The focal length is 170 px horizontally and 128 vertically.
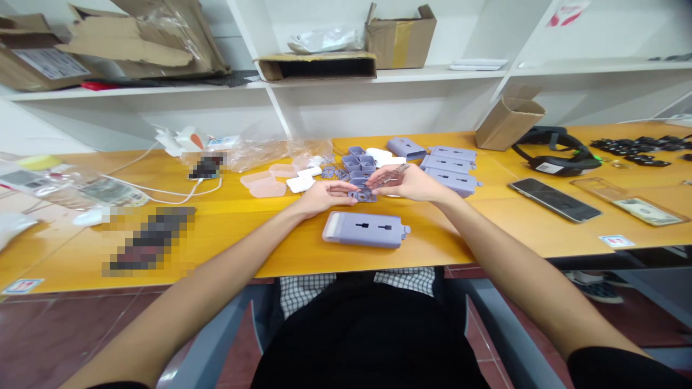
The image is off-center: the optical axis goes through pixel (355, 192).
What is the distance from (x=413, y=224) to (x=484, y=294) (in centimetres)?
22.9

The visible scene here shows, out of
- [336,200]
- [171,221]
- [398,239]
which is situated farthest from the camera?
[171,221]

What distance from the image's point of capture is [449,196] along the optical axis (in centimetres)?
28.1

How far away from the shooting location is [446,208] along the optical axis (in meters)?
0.283

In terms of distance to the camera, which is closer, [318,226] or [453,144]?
[318,226]

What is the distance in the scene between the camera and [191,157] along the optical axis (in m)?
0.577

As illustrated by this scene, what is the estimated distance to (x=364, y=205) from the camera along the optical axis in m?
0.395

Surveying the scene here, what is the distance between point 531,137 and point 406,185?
0.621 meters

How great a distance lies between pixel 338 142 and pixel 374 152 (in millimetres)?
149

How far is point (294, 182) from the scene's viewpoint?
1.412 ft

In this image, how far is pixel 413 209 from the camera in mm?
387

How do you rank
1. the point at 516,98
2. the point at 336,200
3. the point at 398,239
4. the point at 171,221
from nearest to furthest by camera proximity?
1. the point at 398,239
2. the point at 336,200
3. the point at 171,221
4. the point at 516,98

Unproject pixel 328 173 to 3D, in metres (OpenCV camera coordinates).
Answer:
(-0.076, -0.069, 0.481)

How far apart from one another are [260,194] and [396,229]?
1.099 ft

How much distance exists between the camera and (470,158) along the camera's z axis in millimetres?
474

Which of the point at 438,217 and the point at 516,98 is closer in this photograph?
the point at 438,217

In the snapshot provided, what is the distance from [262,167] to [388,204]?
38.9 centimetres

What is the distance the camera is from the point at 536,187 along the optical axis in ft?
1.359

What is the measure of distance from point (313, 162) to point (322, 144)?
0.334 feet

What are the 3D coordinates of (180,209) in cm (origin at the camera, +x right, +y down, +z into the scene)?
(-38.9, 5.1, 38.3)

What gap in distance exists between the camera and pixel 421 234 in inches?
13.17

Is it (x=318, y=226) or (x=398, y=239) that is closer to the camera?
(x=398, y=239)

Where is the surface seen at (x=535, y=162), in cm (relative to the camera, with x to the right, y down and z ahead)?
(49.1, -10.9, 47.2)
